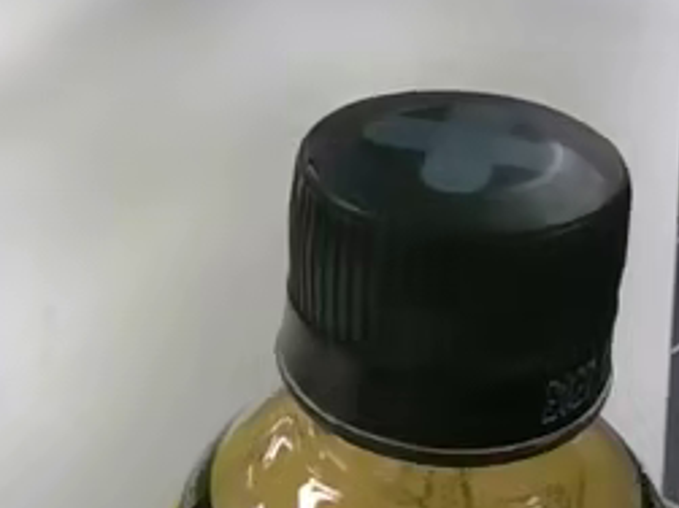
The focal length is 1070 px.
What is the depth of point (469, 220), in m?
0.084
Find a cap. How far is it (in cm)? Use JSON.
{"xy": [428, 274], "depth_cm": 8.4}
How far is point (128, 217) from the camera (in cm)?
49.6
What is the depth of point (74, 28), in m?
0.679
